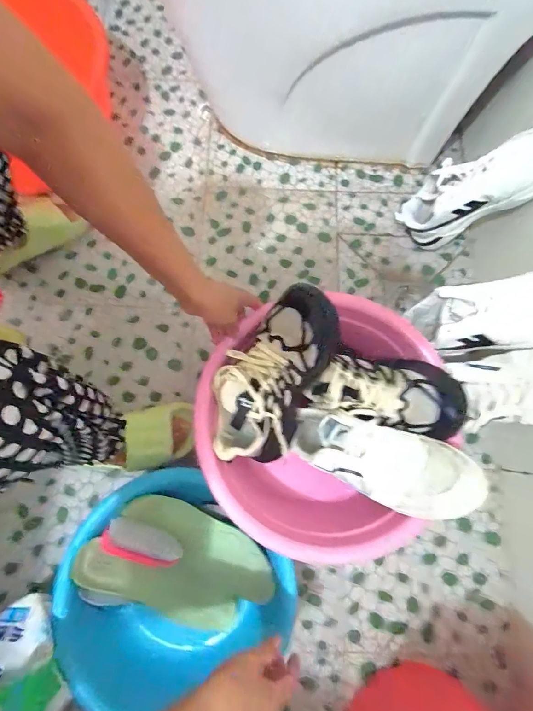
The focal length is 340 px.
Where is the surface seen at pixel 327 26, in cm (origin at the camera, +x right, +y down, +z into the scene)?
(9.4, -50.6, 52.6)

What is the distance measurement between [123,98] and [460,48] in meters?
0.718

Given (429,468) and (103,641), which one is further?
(103,641)

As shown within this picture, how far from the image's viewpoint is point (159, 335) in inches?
27.47

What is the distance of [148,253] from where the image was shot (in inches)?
15.21

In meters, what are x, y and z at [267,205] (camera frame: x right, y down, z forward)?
(0.003, -0.341, 0.776)

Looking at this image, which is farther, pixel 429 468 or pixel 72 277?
pixel 72 277

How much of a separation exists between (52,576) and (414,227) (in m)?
0.927

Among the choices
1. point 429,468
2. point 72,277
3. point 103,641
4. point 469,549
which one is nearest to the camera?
point 429,468

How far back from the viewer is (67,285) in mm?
720

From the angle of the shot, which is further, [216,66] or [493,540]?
[216,66]

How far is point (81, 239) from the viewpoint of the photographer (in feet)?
2.383

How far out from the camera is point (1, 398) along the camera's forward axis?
0.237 meters

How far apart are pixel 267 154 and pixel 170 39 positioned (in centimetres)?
42.5

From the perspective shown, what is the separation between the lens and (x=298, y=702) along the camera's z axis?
558mm

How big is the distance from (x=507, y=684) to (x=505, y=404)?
0.476 m

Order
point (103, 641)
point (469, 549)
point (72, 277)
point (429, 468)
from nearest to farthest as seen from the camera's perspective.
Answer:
1. point (429, 468)
2. point (103, 641)
3. point (469, 549)
4. point (72, 277)

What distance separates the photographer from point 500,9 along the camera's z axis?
496 mm

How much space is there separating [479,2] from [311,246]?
1.400ft

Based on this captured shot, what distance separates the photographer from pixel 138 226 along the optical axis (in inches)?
14.25

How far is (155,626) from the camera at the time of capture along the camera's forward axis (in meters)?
0.562

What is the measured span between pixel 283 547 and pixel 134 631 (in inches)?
12.36

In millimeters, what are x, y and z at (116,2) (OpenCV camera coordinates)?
(-404, -949, 924)
